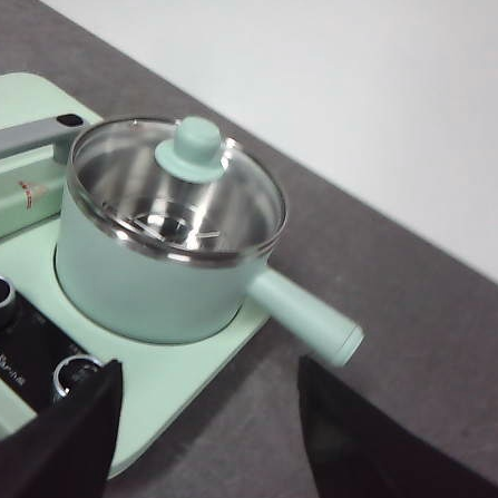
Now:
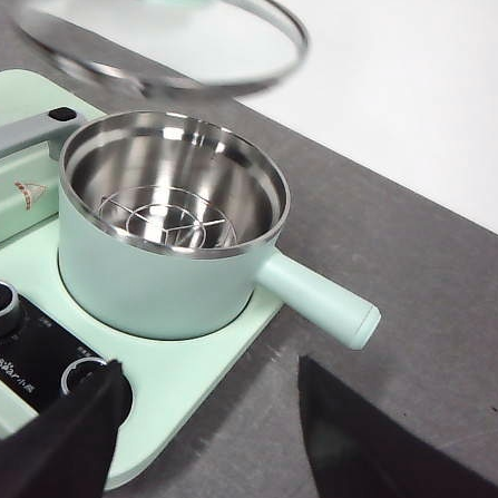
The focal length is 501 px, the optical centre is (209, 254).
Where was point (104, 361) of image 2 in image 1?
[96, 360]
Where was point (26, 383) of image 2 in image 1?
[17, 376]
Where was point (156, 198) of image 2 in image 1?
[155, 208]
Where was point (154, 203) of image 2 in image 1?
[152, 212]
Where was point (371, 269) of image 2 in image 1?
[354, 291]
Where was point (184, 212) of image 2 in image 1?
[180, 223]
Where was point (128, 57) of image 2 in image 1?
[131, 69]
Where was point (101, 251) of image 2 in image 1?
[101, 252]
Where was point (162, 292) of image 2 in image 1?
[156, 296]
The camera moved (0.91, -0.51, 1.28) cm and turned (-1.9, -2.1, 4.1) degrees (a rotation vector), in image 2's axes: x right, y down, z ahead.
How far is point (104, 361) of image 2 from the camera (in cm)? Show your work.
In image 1: (96, 360)
Lens distortion: small
With the camera's turn undone = (96, 360) rotated by (1.9, 2.1, -4.1) degrees = (123, 349)
Shift in x = 123 − 104 = 19 px
Pixels from centre = 123 − 209 = -86 px
Depth = (focal length × move right − pixels from centre × move ahead) / shift = (501 × 0.91 − (-86) × 1.28) / 19 = (455.91 − (-110.08)) / 19 = 565.99 / 19 = 29.8 cm
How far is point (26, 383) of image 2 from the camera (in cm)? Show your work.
In image 1: (17, 376)
Lens distortion: small
With the camera's turn undone = (17, 376) rotated by (1.9, 2.1, -4.1) degrees = (48, 370)
Shift in x = 48 − 26 = 22 px
Pixels from centre = 48 − 209 = -161 px
Depth = (focal length × move right − pixels from centre × move ahead) / shift = (501 × 0.91 − (-161) × 1.28) / 22 = (455.91 − (-206.08)) / 22 = 661.99 / 22 = 30.1 cm
